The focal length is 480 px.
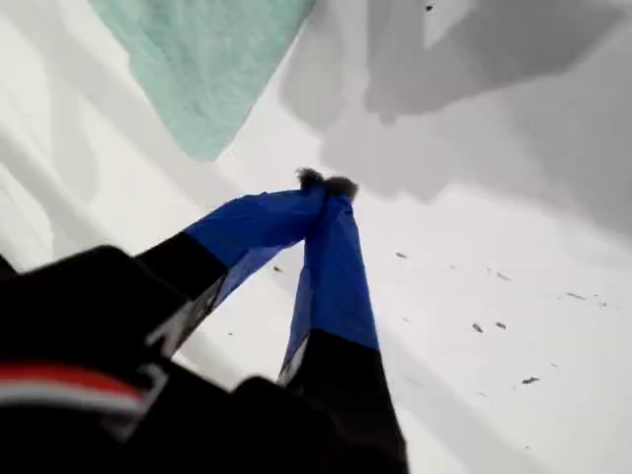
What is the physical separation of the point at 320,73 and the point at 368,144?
28 mm

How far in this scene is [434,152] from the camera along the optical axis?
151 mm

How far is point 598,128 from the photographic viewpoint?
12.0 cm

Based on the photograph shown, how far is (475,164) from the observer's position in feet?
0.48

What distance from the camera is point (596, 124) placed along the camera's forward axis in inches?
4.73

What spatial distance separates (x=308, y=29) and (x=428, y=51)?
0.04 meters

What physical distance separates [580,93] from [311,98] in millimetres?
84

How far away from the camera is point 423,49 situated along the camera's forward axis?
136mm

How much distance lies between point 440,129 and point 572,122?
3.5 centimetres

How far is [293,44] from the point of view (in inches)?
6.39

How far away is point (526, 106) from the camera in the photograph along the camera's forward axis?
127 mm

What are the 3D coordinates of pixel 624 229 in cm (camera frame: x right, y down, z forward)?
(8.3, -0.2, 13.0)

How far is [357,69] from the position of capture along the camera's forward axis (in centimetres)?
15.2

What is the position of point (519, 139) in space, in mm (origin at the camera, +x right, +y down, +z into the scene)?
(56, -27, 133)

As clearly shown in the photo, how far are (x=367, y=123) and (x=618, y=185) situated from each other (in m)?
0.07

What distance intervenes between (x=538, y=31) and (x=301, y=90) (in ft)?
0.26

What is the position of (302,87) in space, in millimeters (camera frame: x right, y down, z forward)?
(-4, -52, 169)

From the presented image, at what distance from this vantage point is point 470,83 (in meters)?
0.13
